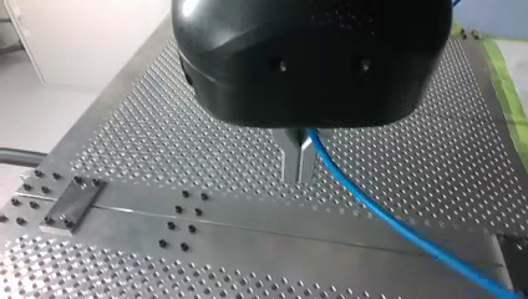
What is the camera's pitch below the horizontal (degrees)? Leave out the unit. 42
